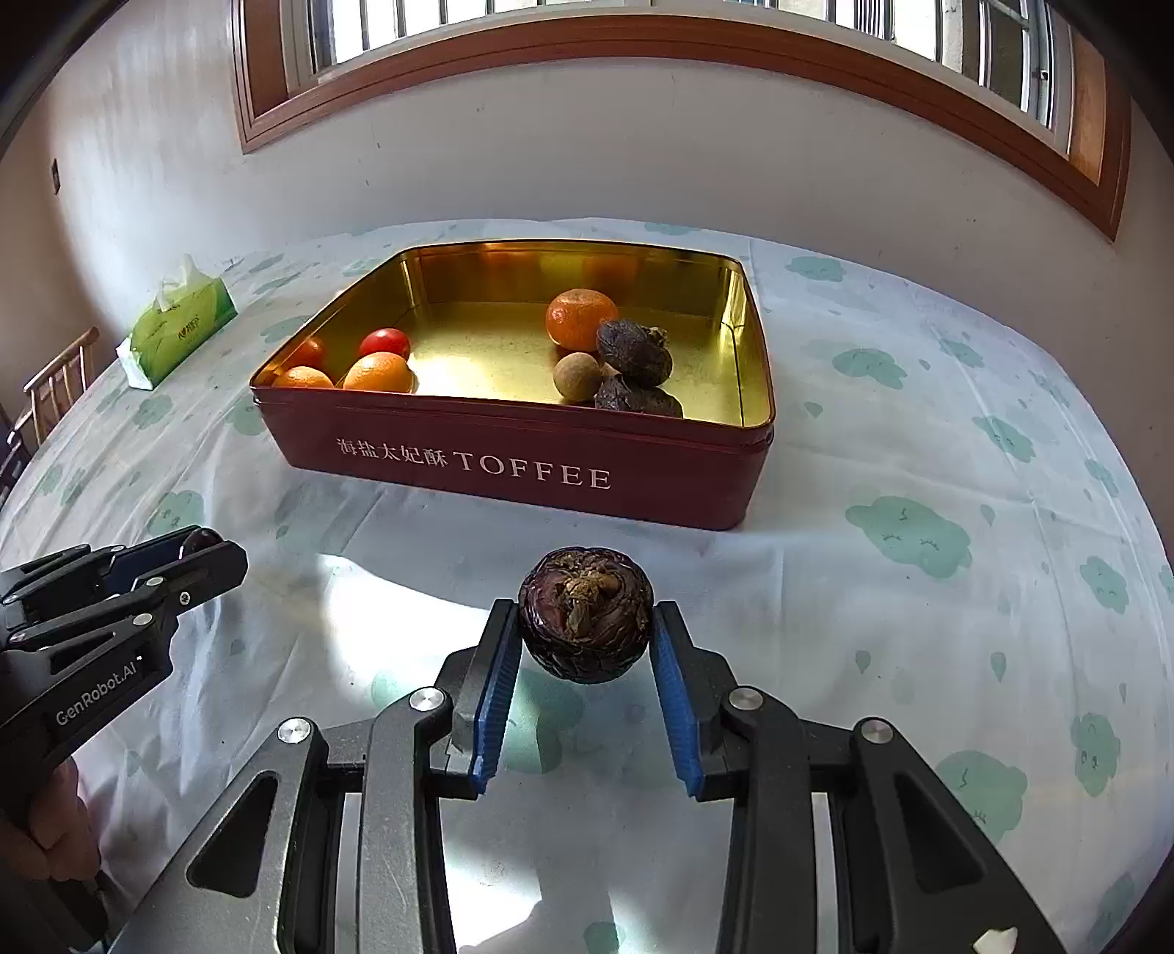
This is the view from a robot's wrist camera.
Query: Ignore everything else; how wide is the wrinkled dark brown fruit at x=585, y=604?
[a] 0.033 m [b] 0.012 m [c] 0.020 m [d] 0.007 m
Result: a
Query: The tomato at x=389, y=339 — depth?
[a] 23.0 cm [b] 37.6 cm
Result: a
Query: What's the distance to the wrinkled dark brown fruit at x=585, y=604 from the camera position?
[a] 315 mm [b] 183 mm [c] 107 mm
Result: c
